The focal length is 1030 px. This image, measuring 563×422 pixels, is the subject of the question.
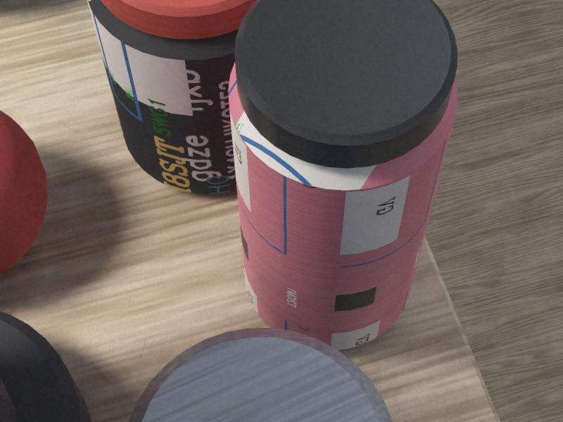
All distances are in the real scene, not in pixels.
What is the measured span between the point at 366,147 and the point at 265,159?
0.100ft

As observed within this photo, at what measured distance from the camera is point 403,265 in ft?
1.084

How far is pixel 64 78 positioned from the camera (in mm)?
438

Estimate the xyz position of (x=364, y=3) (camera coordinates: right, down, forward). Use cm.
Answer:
(2.2, -5.5, 27.2)

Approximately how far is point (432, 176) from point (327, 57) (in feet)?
0.161

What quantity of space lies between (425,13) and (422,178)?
45mm

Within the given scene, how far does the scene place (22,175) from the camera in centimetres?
35.9

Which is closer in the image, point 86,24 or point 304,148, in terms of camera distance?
point 304,148

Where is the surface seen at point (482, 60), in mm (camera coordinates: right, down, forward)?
(270, -203, 1379)

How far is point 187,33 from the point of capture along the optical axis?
32.0 centimetres

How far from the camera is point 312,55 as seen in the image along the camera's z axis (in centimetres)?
26.4

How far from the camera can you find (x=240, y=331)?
0.256 meters

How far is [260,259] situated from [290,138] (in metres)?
0.081

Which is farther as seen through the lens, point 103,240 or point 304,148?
point 103,240

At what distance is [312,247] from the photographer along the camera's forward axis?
0.988ft

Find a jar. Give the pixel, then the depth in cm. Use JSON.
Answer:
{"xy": [338, 157], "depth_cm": 25.9}

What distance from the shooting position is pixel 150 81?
1.122 feet

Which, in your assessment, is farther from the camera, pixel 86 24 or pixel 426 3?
pixel 86 24
